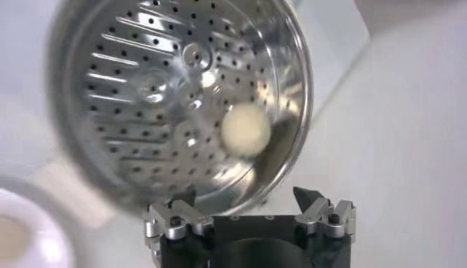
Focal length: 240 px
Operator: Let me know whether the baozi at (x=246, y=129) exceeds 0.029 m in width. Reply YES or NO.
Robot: YES
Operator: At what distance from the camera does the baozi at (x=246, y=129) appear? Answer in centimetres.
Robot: 32.6 cm
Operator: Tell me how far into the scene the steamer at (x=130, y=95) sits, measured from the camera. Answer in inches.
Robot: 11.4 in
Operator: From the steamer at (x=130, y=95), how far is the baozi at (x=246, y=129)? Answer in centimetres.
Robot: 15.1 cm
